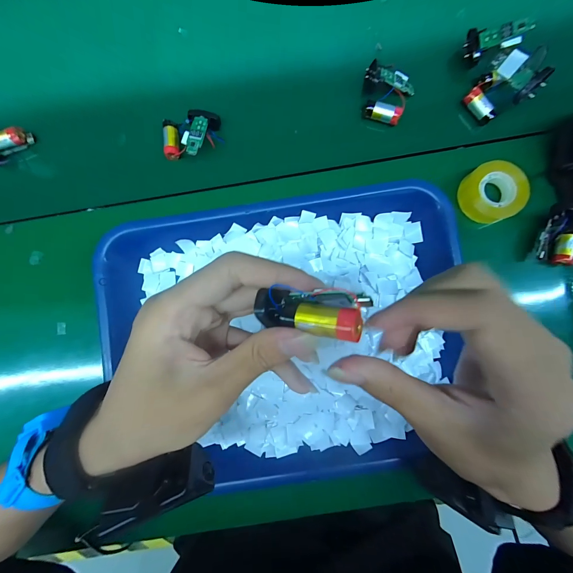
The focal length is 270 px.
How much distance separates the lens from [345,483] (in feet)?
0.786

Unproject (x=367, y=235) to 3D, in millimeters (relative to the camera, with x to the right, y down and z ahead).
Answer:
(81, -50, 268)

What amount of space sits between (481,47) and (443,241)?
0.682ft

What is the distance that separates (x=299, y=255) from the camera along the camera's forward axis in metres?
0.254

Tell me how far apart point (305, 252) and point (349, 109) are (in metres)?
0.179

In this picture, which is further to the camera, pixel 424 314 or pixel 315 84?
pixel 315 84

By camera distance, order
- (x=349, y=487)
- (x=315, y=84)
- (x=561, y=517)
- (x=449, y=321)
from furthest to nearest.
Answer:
(x=315, y=84), (x=349, y=487), (x=561, y=517), (x=449, y=321)

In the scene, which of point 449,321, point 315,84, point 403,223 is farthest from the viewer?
point 315,84

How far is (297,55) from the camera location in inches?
11.85

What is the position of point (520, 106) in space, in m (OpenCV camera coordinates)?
(0.246, -0.190, 0.284)

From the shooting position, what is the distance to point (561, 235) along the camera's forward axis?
0.876ft

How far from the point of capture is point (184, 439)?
5.10 inches

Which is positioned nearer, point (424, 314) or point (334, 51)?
point (424, 314)

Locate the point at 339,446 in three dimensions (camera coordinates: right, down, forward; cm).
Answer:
(4.7, 14.4, 24.3)

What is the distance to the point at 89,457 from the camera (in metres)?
0.136

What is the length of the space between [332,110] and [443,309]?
0.925 feet

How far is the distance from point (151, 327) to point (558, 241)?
14.45 inches

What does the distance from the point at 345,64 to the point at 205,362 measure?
342 millimetres

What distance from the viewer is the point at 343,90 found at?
0.298 m

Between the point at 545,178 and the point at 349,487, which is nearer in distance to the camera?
the point at 349,487

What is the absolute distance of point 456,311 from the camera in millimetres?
108

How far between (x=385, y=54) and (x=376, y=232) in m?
0.202

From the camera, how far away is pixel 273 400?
25.2cm
